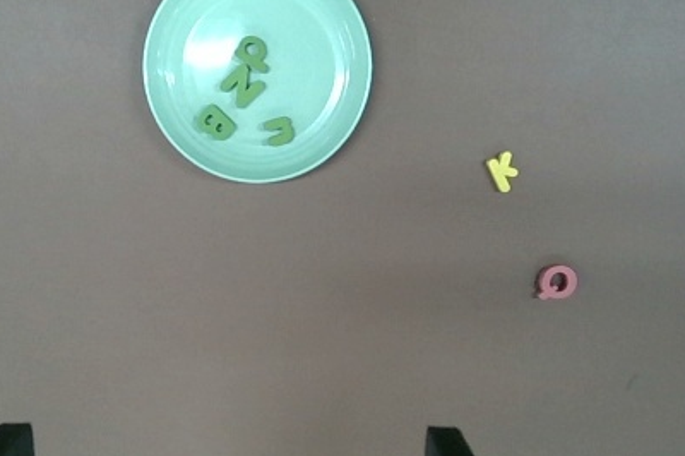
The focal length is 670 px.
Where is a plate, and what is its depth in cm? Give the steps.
Pixel: (256, 50)
Endpoints: (142, 66), (370, 66)
Apparent size = 370 − 142 = 228 px
Real size ≈ 19.9 cm
Distance from the camera = focal length × real size ÷ apparent size = 670 × 19.9 ÷ 228 = 58.5 cm
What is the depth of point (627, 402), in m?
0.649
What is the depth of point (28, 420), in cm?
67.0
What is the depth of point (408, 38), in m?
0.595
